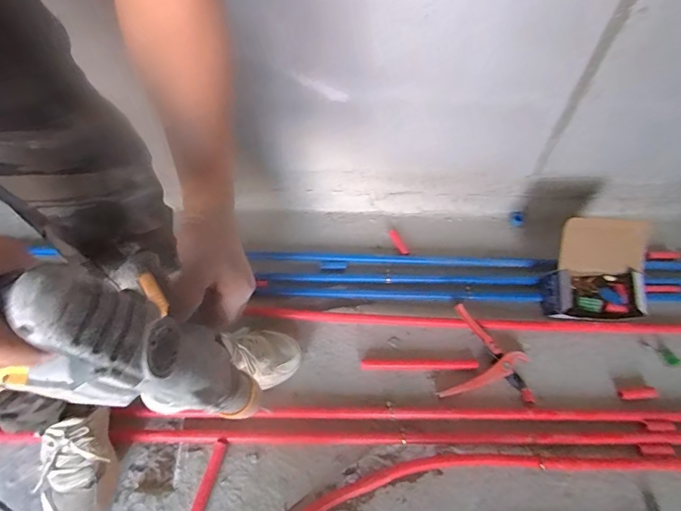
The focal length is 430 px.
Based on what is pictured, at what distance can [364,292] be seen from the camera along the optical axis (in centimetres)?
99.3

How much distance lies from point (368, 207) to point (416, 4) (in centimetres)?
50.2

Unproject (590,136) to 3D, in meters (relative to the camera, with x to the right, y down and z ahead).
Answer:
(0.525, -0.250, 0.902)

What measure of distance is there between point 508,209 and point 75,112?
985 millimetres

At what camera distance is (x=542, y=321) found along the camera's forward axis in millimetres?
945

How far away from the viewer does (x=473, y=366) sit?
34.95 inches

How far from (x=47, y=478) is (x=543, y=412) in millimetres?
892

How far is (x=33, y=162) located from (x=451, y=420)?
78.6 centimetres

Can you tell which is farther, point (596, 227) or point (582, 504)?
point (596, 227)

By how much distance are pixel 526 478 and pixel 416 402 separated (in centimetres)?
23.7

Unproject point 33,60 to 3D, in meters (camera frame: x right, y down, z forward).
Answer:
(-0.270, -0.172, 0.379)

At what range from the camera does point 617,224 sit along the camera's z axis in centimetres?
95.2

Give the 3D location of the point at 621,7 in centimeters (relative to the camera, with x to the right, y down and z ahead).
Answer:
(46.9, -41.2, 71.6)

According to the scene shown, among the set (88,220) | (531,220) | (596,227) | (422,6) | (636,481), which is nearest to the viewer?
(88,220)

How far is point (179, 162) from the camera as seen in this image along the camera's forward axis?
1.332ft

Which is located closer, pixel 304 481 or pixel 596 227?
pixel 304 481

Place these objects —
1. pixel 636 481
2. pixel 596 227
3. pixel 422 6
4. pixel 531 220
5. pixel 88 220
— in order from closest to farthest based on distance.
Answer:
pixel 88 220, pixel 422 6, pixel 636 481, pixel 596 227, pixel 531 220

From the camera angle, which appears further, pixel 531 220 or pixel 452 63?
pixel 531 220

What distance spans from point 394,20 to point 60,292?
700 millimetres

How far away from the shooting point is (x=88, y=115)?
1.386 ft

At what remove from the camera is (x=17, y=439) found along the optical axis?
803 mm

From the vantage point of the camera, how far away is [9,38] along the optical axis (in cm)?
36.2

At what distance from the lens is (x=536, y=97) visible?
75.9 centimetres
